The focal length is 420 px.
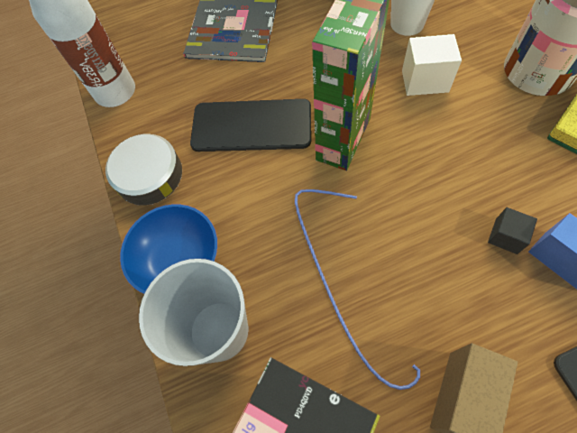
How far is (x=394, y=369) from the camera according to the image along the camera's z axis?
0.419 metres

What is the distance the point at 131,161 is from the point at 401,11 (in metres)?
0.401

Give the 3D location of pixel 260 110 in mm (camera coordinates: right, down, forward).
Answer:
(-37, -138, 554)

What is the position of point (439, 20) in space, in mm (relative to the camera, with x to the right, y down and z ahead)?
(216, -281, 608)

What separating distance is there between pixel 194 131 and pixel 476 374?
0.417 metres

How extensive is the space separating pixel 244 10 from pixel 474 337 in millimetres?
538

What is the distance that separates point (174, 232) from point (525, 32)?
473 mm

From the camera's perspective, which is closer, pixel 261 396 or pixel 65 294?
pixel 261 396

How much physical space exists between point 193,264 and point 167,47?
0.396m

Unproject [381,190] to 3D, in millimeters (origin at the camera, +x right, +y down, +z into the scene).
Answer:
(110, -30, 502)

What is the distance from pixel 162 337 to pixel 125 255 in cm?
12.6

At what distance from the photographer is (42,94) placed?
5.042 feet

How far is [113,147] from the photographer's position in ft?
1.828

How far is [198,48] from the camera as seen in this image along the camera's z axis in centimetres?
60.7

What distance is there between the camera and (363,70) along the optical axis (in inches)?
15.43

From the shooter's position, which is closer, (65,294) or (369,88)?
(369,88)

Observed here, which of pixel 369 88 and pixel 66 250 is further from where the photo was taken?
pixel 66 250

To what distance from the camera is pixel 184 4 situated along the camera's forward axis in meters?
0.661

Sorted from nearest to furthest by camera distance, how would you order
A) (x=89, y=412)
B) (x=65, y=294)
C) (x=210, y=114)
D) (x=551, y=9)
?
(x=551, y=9) < (x=210, y=114) < (x=89, y=412) < (x=65, y=294)

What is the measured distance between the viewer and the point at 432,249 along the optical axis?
18.40 inches

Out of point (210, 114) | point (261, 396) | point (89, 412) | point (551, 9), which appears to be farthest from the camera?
point (89, 412)

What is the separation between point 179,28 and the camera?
0.640 metres

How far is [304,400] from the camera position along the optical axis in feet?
0.755
